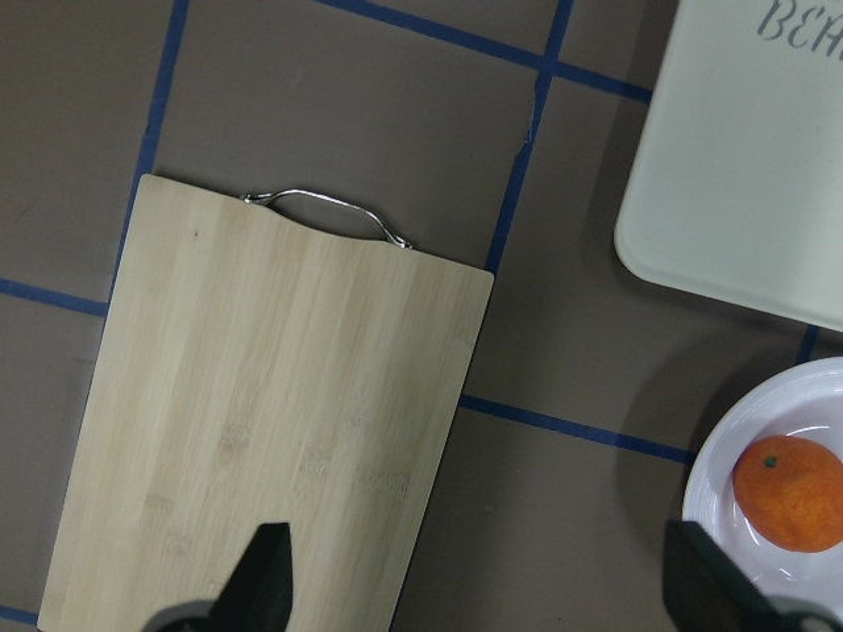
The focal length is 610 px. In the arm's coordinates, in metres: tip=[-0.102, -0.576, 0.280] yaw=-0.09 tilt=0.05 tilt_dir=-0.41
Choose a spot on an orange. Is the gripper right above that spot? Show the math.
Orange: pixel (785, 477)
Going straight down, the gripper lands at: (423, 354)
Gap right in the image ≈ 0.238 m
Gap up in the image ≈ -0.079 m
Image right, in the arm's axes = (cos(yaw), sin(yaw)) = (cos(-0.09), sin(-0.09)) = (0.996, -0.090)
Image up, in the arm's axes = (-sin(yaw), cos(yaw)) = (0.090, 0.996)
Move = gap right × image right + gap up × image up = 0.238 × (0.996, -0.090) + (-0.079) × (0.090, 0.996) = (0.230, -0.100) m
Target = tip + move = (-0.102, -0.576) + (0.230, -0.100) = (0.128, -0.676) m
Distance to move = √(0.230² + (-0.100)²) = 0.251 m
Lined up (within 0.02 m)? 0.251 ≥ 0.02, so no
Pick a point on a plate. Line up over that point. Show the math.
Plate: pixel (797, 402)
Going straight down, the gripper lands at: (423, 354)
Gap right in the image ≈ 0.262 m
Gap up in the image ≈ -0.036 m
Image right, in the arm's axes = (cos(yaw), sin(yaw)) = (cos(-0.09), sin(-0.09)) = (0.996, -0.090)
Image up, in the arm's axes = (-sin(yaw), cos(yaw)) = (0.090, 0.996)
Move = gap right × image right + gap up × image up = 0.262 × (0.996, -0.090) + (-0.036) × (0.090, 0.996) = (0.258, -0.059) m
Target = tip + move = (-0.102, -0.576) + (0.258, -0.059) = (0.156, -0.635) m
Distance to move = √(0.258² + (-0.059)²) = 0.265 m
Lined up before moving (within 0.02 m)? 0.265 ≥ 0.02, so no
